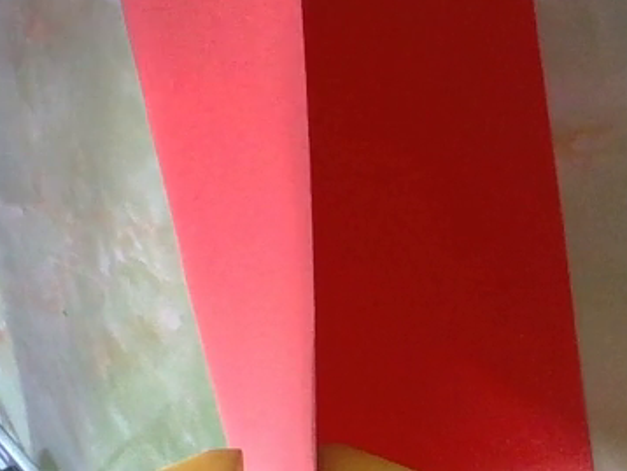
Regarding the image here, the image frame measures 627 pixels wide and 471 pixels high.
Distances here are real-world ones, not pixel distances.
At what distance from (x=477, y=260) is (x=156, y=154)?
95 millimetres

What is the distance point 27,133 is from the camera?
0.235 meters

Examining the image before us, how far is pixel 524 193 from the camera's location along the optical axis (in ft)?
0.297

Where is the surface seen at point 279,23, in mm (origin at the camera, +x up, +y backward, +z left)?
(36, -114, 6)

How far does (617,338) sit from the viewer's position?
0.089m

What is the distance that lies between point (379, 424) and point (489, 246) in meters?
0.036

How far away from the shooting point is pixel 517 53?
84mm

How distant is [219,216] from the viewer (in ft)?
0.498

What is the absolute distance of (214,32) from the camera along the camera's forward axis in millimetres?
130

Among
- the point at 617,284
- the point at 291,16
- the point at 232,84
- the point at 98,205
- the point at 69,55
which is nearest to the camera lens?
the point at 617,284

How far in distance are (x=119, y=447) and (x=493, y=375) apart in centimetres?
21.3

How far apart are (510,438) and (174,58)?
3.90 inches

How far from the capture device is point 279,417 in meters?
0.159

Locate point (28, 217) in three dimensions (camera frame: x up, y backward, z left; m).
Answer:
(0.007, -0.267, 0.115)

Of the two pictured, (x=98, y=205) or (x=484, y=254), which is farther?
(x=98, y=205)

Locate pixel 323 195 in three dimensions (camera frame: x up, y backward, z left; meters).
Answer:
(0.006, -0.108, -0.001)

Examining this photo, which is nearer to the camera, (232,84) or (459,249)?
(459,249)

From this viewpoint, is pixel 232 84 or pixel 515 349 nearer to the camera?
pixel 515 349

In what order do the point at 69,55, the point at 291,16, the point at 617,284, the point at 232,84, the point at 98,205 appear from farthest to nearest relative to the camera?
the point at 98,205
the point at 69,55
the point at 232,84
the point at 291,16
the point at 617,284

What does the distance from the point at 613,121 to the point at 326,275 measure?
0.049 meters

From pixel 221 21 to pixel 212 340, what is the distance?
0.085 meters

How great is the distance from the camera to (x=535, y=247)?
0.302 feet

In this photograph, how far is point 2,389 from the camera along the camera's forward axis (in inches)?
17.49
